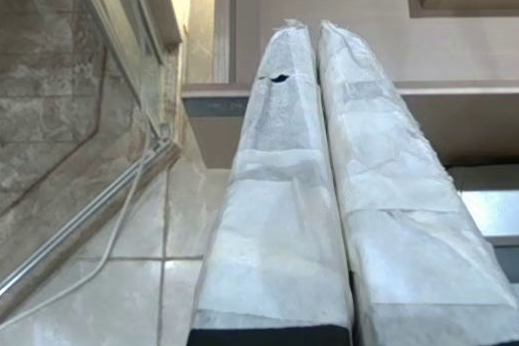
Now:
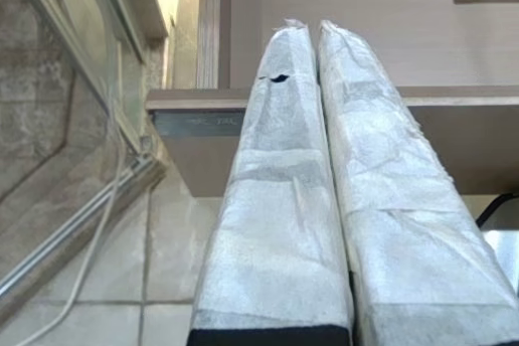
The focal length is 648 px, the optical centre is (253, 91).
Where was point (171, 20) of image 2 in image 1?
[184, 28]
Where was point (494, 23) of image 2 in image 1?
[441, 33]
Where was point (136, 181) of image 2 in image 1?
[157, 161]
